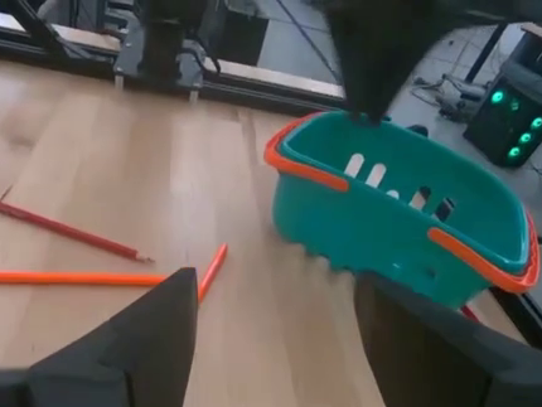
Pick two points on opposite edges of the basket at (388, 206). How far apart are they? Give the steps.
Real size ≈ 23.4 cm
Edge pixels: (274, 166), (539, 254)
Size in pixels = √((539 − 274)² + (254 − 166)²) = 279 px
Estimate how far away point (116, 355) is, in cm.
6.3
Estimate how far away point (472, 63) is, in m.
3.58
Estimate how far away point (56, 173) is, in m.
0.40
